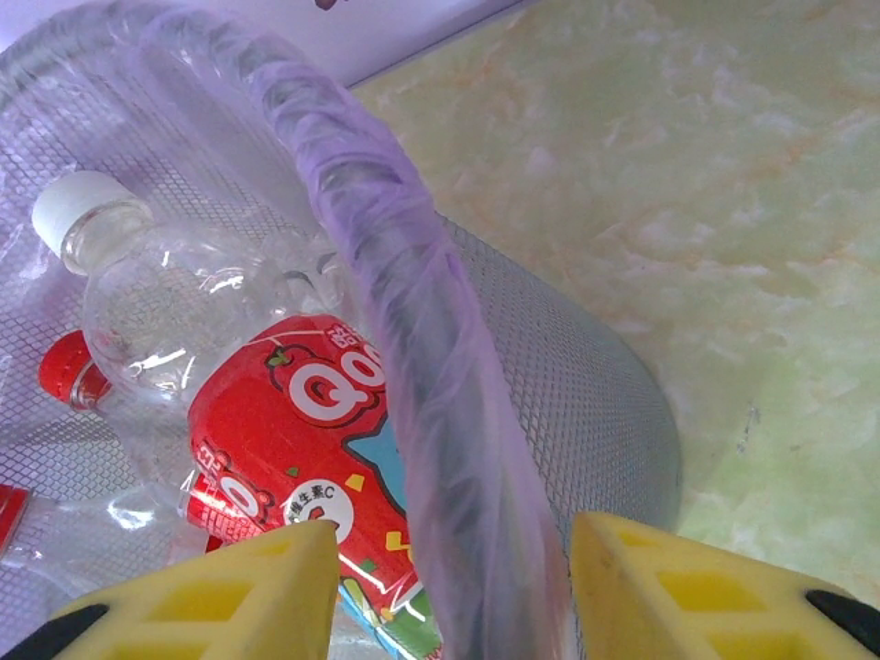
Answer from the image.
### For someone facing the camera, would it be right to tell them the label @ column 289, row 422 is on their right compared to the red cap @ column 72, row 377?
No

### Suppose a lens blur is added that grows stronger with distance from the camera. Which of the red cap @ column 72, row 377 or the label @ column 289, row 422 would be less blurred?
The label

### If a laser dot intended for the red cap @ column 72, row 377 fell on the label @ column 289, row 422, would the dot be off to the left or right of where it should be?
Right

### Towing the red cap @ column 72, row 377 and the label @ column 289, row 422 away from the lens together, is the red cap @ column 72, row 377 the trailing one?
No

